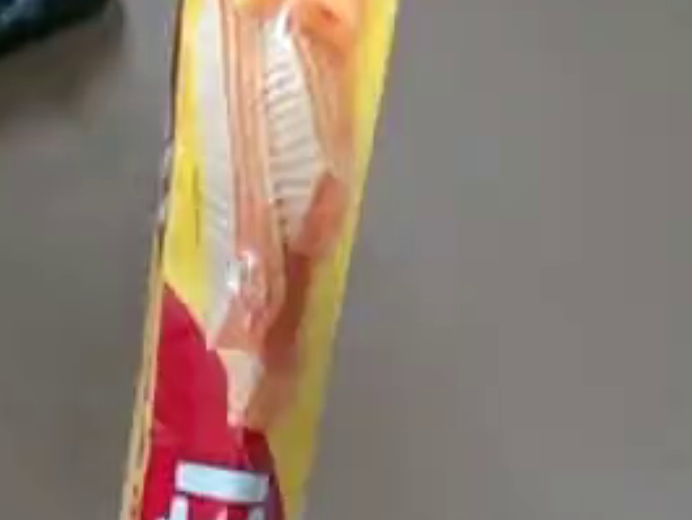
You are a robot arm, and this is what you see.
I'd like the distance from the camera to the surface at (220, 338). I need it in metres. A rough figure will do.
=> roughly 0.11 m
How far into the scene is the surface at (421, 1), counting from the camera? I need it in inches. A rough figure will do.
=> roughly 26 in
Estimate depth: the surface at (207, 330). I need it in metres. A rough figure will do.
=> roughly 0.11 m
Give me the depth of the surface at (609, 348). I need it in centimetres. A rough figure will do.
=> roughly 61 cm
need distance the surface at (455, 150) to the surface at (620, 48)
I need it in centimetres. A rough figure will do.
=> roughly 12 cm
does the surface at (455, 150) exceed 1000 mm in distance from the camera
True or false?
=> false
